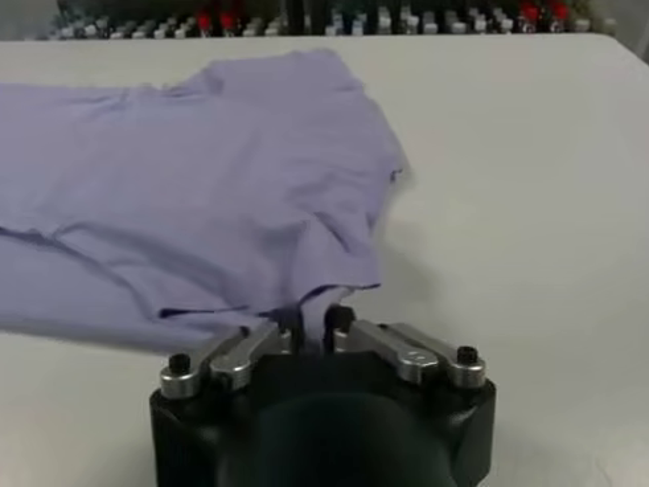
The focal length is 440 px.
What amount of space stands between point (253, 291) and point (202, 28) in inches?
53.18

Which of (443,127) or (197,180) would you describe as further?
(443,127)

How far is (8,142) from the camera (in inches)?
15.72

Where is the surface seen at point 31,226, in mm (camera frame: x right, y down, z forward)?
(-203, -11, 301)

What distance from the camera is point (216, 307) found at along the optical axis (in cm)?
25.0

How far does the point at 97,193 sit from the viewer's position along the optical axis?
1.066 ft

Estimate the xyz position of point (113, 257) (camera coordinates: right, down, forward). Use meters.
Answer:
(-0.134, 0.009, 0.276)

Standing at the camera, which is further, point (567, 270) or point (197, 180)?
point (197, 180)

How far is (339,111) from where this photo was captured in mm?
407

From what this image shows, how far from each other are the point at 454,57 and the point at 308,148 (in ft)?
0.863

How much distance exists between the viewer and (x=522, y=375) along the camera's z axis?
20.7cm

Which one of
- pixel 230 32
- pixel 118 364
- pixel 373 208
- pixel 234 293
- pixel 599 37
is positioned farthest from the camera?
pixel 230 32

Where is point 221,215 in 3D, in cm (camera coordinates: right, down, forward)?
(-6.9, -1.9, 29.4)

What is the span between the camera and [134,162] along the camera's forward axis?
358 mm

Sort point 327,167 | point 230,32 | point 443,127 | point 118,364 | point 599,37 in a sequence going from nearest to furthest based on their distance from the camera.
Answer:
point 118,364, point 327,167, point 443,127, point 599,37, point 230,32

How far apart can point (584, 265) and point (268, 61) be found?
0.401 meters

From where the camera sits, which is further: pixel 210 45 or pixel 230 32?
pixel 230 32

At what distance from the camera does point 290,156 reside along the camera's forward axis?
34.9 cm

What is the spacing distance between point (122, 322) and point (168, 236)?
6.2cm

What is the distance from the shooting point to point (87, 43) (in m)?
0.613

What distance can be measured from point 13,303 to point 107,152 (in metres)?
0.164

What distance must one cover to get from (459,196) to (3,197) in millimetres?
341

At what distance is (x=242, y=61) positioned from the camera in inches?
20.14
